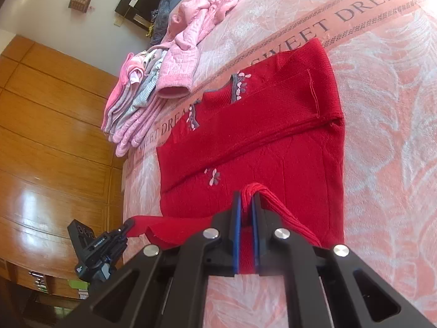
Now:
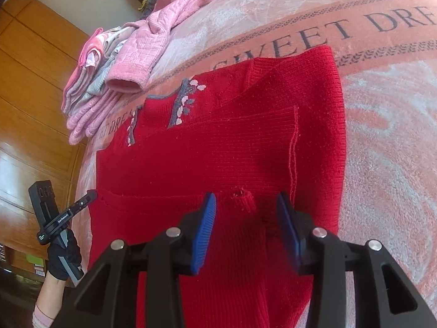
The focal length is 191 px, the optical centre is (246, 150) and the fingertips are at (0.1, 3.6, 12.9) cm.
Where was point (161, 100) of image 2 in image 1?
[218, 90]
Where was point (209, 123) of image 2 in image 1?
[263, 90]
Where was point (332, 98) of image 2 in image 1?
[324, 63]
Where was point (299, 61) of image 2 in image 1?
[304, 48]
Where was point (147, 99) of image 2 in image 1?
[205, 93]
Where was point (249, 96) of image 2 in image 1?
[282, 71]
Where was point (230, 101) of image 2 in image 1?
[272, 77]
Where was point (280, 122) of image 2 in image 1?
[302, 78]
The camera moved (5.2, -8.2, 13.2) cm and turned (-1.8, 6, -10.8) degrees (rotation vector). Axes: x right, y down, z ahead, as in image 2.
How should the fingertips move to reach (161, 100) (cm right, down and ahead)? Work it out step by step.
Match in image 1: (218, 90)
Lens distortion: too large to triangulate
Depth ≈ 26.1 cm
Right of the camera ≈ -12.8 cm
Down from the camera ≈ -7.6 cm
From the fingertips = (right, down, depth) - fingertips = (-12.8, -7.6, 26.1) - (0.1, 3.6, 12.9) = (-12.9, -11.2, 13.2) cm
Between the fingers? no
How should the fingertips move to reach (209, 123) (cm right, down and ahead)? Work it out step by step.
Match in image 1: (263, 90)
Lens distortion: small
Corrected for the turn = (263, 90) rotated by (1.8, -6, 10.8) degrees = (255, 86)
Shift in x = 255 - 209 = 46 px
Pixels from centre = 255 - 246 = 9 px
Depth = (focal length * move right - pixels from centre * move ahead) / shift = (191 * 5.2 - 9 * 13.2) / 46 = (993.2 - 118.8) / 46 = 874.4 / 46 = 19.0 cm
Right of the camera = (x - centre x) * depth / focal length = (209 - 246) * 19.0 / 191 = -3.7 cm
Down from the camera = (y - centre y) * depth / focal length = (123 - 150) * 19.0 / 191 = -2.7 cm
From the fingertips = (right, down, depth) - fingertips = (-3.7, -2.7, 19.0) - (0.1, 3.6, 12.9) = (-3.8, -6.3, 6.1) cm
Between the fingers? no
